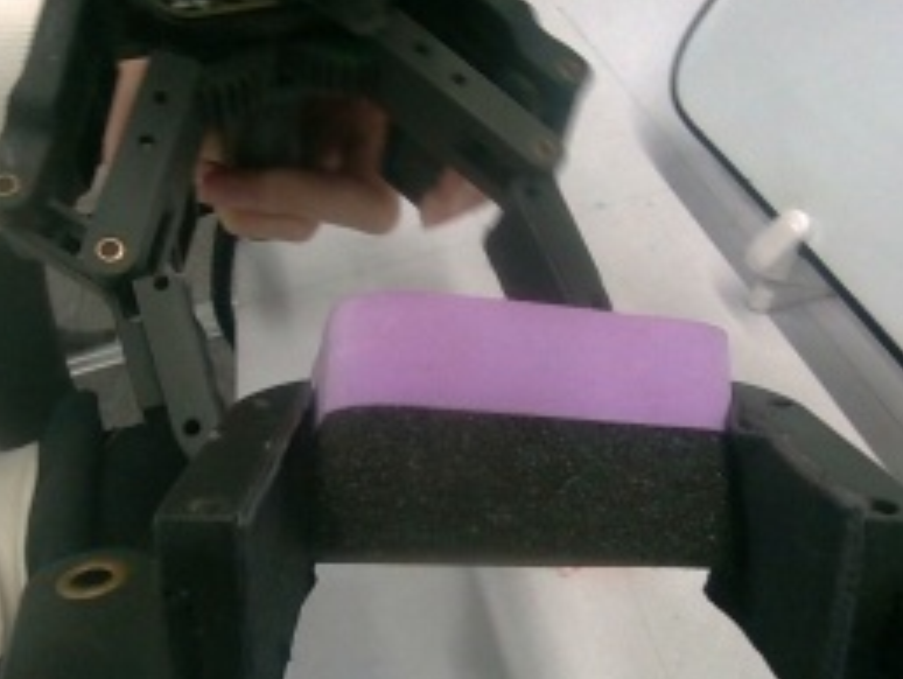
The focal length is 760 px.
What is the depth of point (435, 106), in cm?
16.2
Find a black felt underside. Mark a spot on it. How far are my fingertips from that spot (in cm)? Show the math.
Where the fingertips would meet: at (499, 439), depth: about 11.2 cm
Black felt underside: at (516, 488), depth: about 8.7 cm
Forward = object depth - fingertip depth = 8.7 - 11.2 = -2.5 cm
Right of the fingertips: about 0.0 cm
Down from the fingertips: about 0.4 cm
Total distance = sqrt(forward^2 + right^2 + down^2) = sqrt((-2.5)^2 + 0.0^2 + 0.4^2) = 2.5 cm
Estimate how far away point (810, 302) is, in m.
0.257
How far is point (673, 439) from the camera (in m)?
0.088
